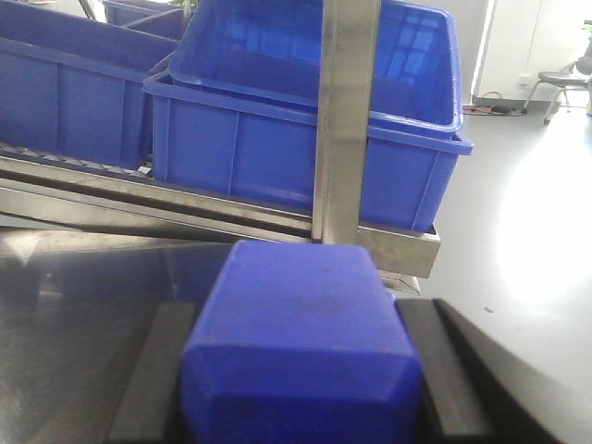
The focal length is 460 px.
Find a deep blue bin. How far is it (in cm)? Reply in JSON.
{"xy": [301, 356], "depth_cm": 7.7}
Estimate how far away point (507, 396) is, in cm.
7.2
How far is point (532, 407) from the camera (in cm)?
6.8
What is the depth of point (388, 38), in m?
0.845
